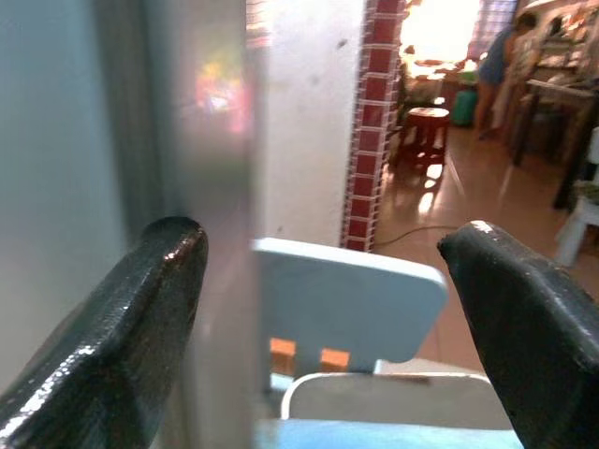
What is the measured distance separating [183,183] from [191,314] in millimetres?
33

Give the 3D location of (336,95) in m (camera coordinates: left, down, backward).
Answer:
(-0.077, -0.264, -0.782)

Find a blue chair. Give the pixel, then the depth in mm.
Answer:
[351,299], 539 mm

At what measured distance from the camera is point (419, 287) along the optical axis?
0.504 m

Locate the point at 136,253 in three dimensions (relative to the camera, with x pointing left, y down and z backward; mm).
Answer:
(34, 6, -77)

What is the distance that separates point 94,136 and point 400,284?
47.3 centimetres

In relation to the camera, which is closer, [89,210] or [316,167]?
[89,210]

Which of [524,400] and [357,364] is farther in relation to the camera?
[357,364]

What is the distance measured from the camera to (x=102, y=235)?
0.097 metres

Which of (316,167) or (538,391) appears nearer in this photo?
(538,391)

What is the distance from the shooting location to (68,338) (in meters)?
0.058

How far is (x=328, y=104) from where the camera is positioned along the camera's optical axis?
2.600ft

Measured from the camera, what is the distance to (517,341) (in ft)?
0.237

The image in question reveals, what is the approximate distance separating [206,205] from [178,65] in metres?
0.037

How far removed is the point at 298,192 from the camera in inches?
35.07

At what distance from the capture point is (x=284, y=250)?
20.81 inches

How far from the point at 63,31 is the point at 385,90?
73.2cm

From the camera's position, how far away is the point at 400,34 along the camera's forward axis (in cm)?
69.5
